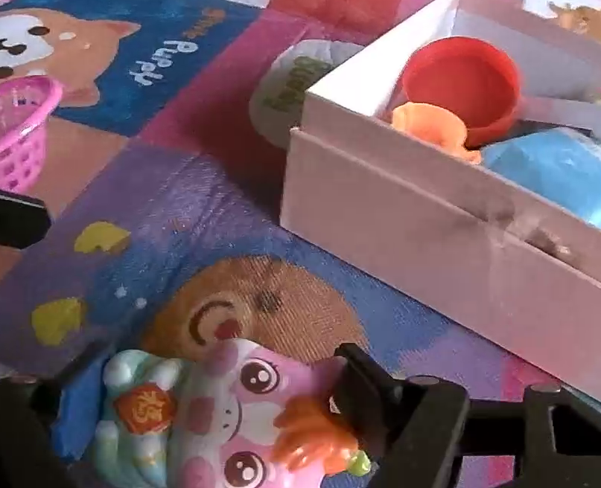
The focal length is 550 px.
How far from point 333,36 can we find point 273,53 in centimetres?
5.8

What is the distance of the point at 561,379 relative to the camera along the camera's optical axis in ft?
0.643

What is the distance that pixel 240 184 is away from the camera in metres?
0.257

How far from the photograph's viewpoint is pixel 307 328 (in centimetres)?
20.5

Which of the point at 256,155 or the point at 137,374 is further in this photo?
the point at 256,155

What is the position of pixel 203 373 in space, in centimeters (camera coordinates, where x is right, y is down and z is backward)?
(-2.0, 2.8, -11.6)

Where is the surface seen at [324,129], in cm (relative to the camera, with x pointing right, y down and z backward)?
(0.9, -4.1, -19.7)

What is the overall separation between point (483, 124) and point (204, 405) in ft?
0.706

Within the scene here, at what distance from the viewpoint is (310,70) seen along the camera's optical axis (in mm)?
344

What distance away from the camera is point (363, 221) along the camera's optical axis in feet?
0.689

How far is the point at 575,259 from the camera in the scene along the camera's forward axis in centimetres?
16.7

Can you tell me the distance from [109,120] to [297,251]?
133 mm

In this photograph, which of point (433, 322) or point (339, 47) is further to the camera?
point (339, 47)

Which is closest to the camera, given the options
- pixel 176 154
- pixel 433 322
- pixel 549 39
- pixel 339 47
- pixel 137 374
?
pixel 137 374

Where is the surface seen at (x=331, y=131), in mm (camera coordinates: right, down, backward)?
(12, -40, -195)

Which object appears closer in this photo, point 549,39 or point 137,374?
point 137,374

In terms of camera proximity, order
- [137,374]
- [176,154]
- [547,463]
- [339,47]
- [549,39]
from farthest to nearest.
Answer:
[339,47] > [549,39] > [176,154] > [137,374] > [547,463]

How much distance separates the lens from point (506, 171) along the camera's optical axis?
225 millimetres

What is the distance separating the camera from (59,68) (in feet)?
1.030

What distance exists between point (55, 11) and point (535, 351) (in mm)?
394

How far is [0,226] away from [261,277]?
104mm

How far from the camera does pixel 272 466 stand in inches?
4.12

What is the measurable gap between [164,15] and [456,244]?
0.301 metres
